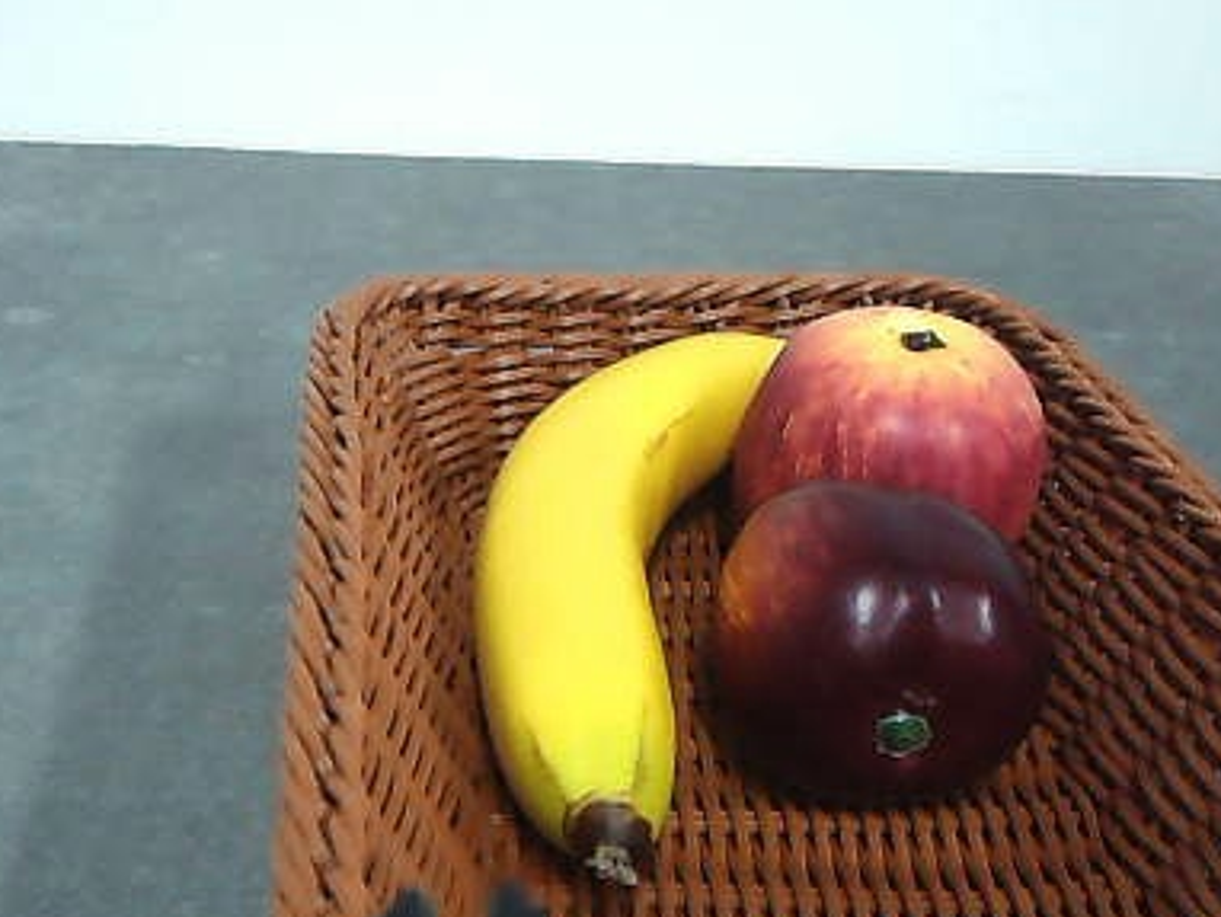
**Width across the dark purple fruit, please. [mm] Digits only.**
62

